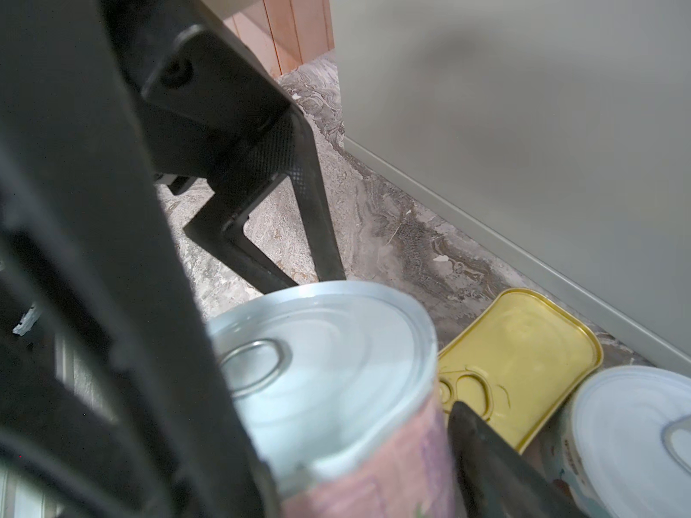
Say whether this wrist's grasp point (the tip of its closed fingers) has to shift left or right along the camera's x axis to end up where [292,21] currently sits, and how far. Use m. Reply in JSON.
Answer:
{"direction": "left", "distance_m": 0.099}

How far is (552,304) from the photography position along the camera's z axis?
0.186 meters

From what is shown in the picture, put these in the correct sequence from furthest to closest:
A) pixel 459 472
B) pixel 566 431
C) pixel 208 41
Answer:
pixel 566 431 → pixel 459 472 → pixel 208 41

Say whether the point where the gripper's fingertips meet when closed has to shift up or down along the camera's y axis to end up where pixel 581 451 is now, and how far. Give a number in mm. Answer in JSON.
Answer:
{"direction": "down", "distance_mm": 28}

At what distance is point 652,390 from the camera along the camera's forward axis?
0.148 meters

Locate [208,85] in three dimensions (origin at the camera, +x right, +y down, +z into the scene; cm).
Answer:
(-3.5, -4.1, 6.9)

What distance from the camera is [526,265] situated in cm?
24.8

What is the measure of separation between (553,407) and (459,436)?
94 mm

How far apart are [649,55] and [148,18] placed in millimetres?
189

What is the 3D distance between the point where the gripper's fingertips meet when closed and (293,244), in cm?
22.3

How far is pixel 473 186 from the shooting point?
248 millimetres

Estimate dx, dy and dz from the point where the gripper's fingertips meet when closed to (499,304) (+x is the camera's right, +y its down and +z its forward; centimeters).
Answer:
(10.5, -2.2, 9.7)

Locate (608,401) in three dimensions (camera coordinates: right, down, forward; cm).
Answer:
(11.9, 6.1, 14.7)

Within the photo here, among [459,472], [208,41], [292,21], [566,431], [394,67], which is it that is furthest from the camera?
[292,21]

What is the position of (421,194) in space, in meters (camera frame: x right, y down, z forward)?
(0.076, -0.063, 0.306)

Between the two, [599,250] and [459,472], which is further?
[599,250]

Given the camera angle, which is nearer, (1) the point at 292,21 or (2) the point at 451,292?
(2) the point at 451,292

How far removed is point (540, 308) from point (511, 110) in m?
0.116

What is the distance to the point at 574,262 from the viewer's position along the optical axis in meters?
0.215

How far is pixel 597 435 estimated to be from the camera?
14.0 cm

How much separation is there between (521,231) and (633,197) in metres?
0.071

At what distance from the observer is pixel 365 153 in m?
0.350

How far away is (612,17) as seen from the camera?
0.137m

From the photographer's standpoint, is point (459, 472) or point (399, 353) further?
point (459, 472)

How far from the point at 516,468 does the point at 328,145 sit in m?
0.386

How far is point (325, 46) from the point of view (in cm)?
64.1
